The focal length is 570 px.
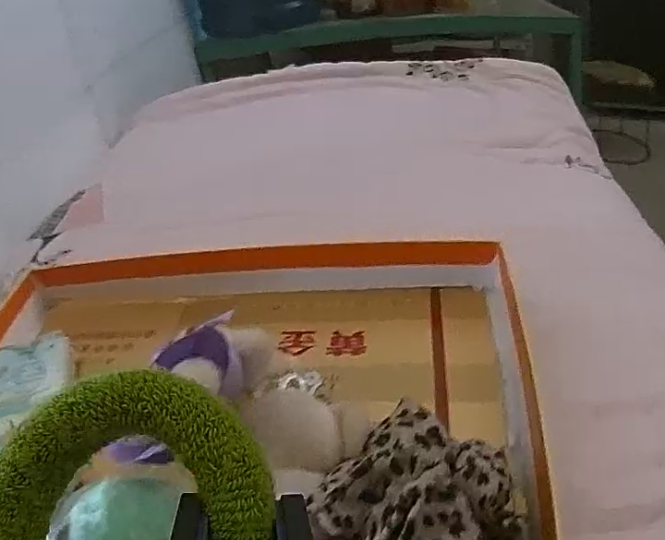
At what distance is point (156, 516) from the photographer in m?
0.18

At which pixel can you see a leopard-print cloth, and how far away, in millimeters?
(441, 518), 157 millimeters

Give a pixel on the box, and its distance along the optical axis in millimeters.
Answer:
[525, 379], 234 millimeters

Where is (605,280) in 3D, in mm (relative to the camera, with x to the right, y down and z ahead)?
(171, 1, 329)

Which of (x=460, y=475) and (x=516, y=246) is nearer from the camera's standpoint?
(x=460, y=475)

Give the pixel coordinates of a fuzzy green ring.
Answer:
[116, 518]

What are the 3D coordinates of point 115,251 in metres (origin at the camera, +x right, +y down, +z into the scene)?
(-0.167, -0.017, 0.421)

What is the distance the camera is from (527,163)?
1.529ft

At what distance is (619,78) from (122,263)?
176.7 centimetres

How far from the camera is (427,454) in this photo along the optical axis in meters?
0.17

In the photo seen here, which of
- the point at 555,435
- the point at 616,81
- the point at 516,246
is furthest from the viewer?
the point at 616,81

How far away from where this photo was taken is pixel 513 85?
0.61m

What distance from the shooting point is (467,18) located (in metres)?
1.06

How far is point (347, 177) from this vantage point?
0.47 meters

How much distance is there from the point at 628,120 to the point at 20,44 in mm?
2102

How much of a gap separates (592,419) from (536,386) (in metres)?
0.05

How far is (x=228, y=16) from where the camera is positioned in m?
1.15

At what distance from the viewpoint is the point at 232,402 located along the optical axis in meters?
0.19

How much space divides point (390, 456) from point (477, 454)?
3.8cm

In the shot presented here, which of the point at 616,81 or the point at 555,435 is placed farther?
the point at 616,81
